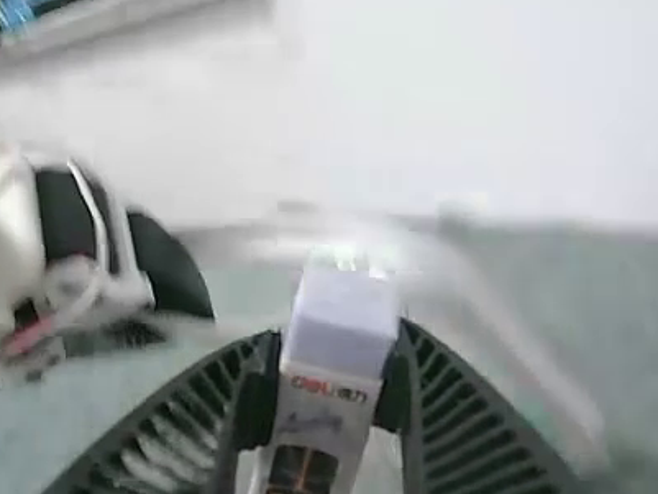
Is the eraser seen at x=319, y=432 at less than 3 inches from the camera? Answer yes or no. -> No
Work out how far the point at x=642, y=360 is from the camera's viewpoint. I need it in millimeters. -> It's about 412 millimeters away.
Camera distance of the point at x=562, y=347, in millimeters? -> Roughly 447 millimeters.
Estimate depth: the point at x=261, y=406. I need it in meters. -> That's 0.121 meters.
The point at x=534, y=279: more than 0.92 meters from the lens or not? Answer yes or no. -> No
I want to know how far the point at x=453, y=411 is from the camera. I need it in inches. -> Its depth is about 4.1 inches.
